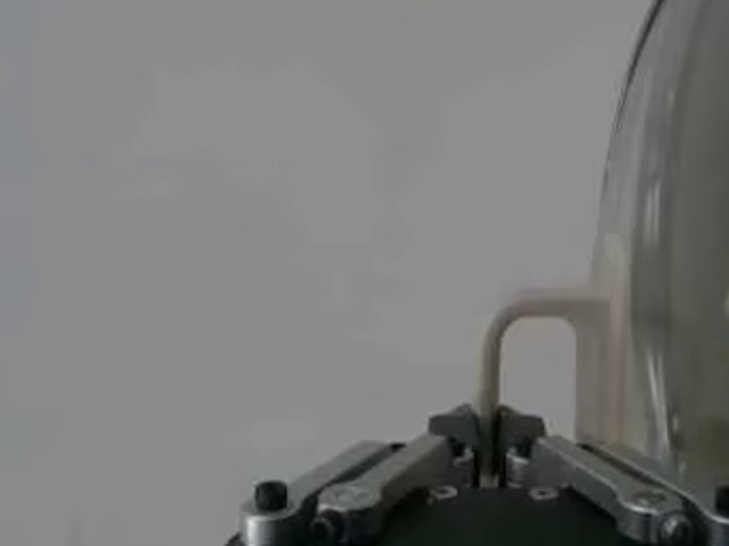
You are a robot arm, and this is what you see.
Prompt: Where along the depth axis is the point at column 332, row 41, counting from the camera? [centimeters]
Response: 54.0

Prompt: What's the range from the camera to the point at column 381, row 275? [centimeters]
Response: 54.8

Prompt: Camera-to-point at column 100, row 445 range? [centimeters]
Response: 58.9

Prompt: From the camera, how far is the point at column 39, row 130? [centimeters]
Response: 57.7

